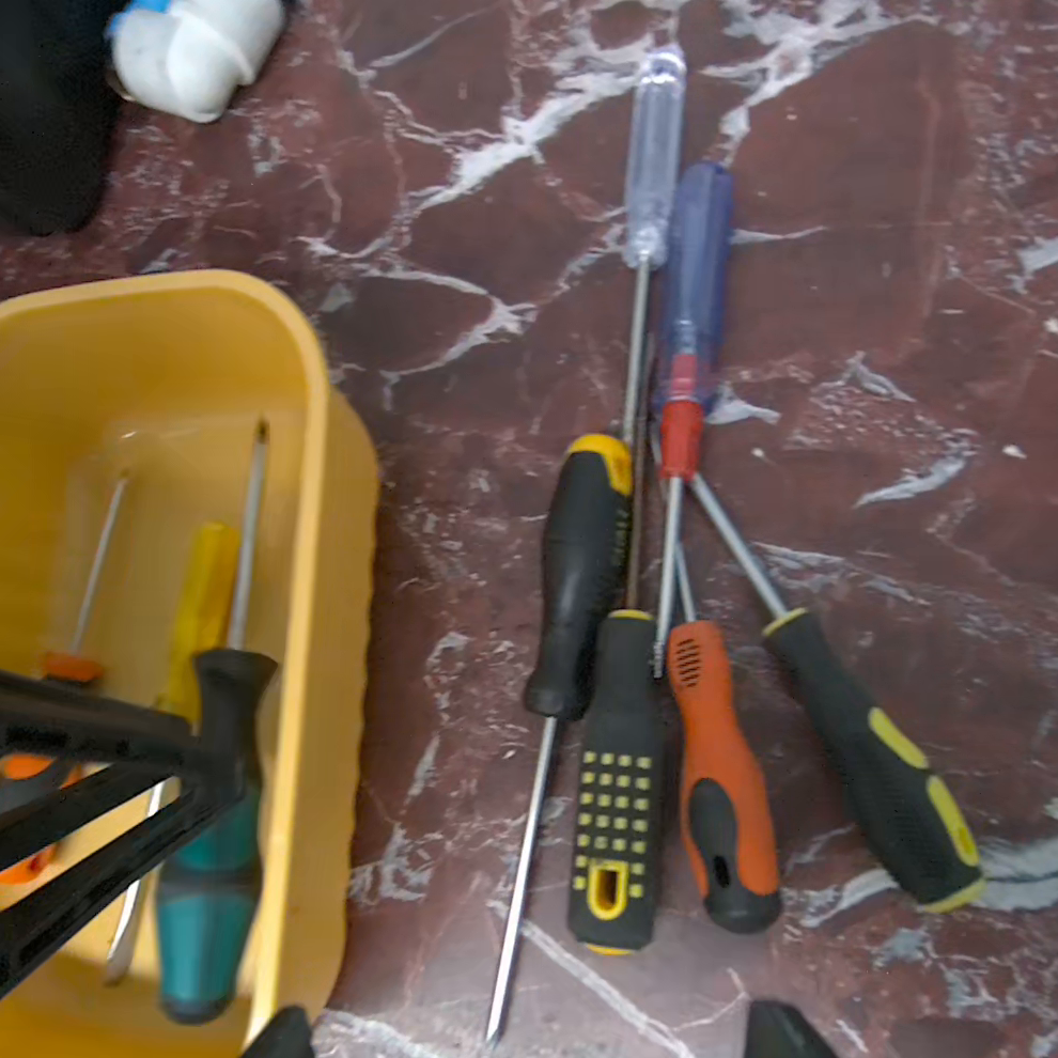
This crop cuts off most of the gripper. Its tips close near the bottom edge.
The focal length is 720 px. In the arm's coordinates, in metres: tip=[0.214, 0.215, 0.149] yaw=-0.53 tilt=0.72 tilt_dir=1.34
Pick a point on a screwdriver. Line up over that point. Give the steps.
Screwdriver: at (909, 821)
Where the gripper would land: (628, 920)
Offset right in the image ≈ 0.075 m
Offset up in the image ≈ 0.026 m
Image right, in the arm's axes = (cos(yaw), sin(yaw)) = (cos(-0.53), sin(-0.53)) = (0.863, -0.506)
Image up, in the arm's axes = (-sin(yaw), cos(yaw)) = (0.506, 0.863)
Move = offset right × image right + offset up × image up = 0.075 × (0.863, -0.506) + 0.026 × (0.506, 0.863) = (0.078, -0.016) m
Target = tip + move = (0.214, 0.215) + (0.078, -0.016) = (0.292, 0.199) m
Length of the move = √(0.078² + (-0.016)²) = 0.080 m
Lined up to begin with (within 0.02 m)? 0.080 ≥ 0.02, so no
